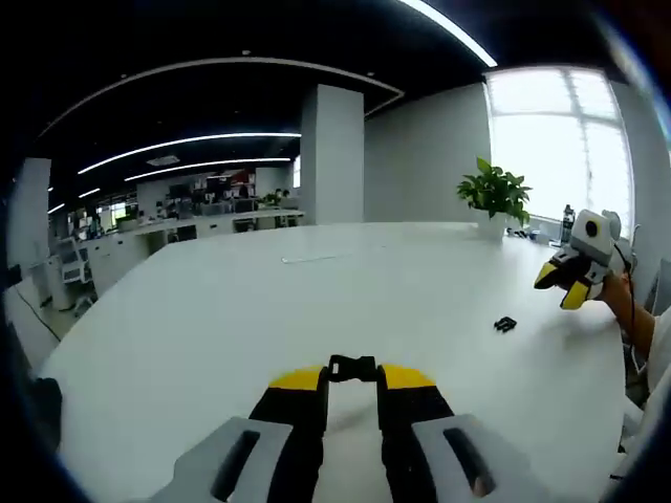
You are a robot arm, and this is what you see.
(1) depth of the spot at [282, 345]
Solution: Estimated at 20.2 cm.
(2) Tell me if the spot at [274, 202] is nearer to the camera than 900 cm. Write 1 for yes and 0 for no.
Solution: 1
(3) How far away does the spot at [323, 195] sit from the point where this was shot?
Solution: It's 295.6 cm away.
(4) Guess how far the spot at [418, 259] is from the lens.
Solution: Close to 51.2 cm.
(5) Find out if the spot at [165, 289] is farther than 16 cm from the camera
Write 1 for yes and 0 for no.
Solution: 1
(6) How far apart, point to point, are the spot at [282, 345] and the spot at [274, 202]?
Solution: Roughly 445.6 cm.
